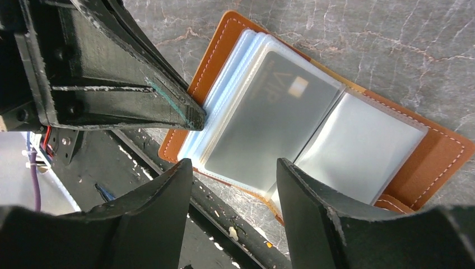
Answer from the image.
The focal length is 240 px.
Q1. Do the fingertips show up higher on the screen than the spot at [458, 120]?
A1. no

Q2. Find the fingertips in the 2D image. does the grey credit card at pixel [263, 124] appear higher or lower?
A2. higher

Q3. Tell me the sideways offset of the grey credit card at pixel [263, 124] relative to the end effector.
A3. 1.7 cm right

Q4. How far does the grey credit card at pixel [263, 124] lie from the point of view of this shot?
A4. 14.6 cm

